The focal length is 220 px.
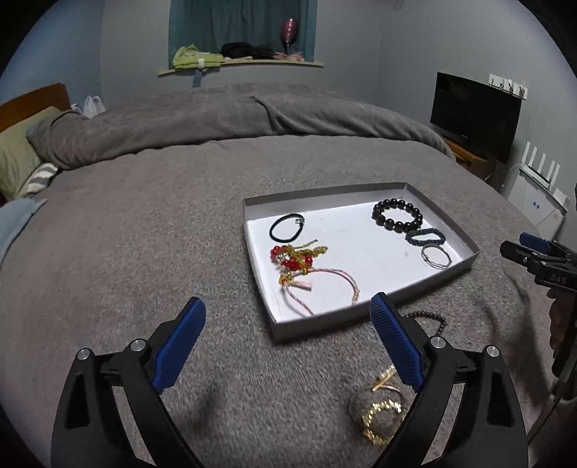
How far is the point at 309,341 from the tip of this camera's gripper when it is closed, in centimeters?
7.8

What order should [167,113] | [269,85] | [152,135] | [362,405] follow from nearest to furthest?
1. [362,405]
2. [152,135]
3. [167,113]
4. [269,85]

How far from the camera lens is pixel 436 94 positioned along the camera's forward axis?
1.112 meters

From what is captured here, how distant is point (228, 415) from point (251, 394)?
1.08 inches

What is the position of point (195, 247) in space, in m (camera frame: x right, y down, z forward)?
(-0.122, 0.012, 0.275)

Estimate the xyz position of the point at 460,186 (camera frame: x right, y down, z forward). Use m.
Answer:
(0.454, -0.135, 0.446)

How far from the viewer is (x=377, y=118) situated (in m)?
0.677

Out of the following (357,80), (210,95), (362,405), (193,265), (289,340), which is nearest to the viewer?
(362,405)

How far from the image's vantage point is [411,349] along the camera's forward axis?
6.6 cm

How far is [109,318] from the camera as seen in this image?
17.9cm

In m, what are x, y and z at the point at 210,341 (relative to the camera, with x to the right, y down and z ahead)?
(-0.071, 0.095, 0.178)

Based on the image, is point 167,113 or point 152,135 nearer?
point 152,135

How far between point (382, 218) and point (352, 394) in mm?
244

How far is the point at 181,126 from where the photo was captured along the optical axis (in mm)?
592

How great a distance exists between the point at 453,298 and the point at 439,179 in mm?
396

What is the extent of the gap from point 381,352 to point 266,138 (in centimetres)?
63.0

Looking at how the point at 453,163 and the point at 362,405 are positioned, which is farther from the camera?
the point at 453,163

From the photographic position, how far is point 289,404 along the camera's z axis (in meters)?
0.136

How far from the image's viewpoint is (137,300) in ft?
0.670

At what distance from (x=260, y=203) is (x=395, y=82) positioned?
2.400m

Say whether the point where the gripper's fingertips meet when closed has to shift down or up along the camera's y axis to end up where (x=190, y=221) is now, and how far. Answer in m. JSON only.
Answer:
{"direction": "up", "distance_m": 0.060}

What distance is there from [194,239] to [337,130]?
0.603 meters

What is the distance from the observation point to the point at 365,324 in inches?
7.55

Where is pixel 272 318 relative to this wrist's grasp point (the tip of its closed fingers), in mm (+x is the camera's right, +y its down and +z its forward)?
(-12, 26, 29)

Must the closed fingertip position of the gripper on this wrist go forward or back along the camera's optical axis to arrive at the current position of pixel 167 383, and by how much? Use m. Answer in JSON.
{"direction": "back", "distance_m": 0.072}

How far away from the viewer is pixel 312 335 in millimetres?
185

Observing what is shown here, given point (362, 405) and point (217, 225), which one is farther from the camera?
point (217, 225)
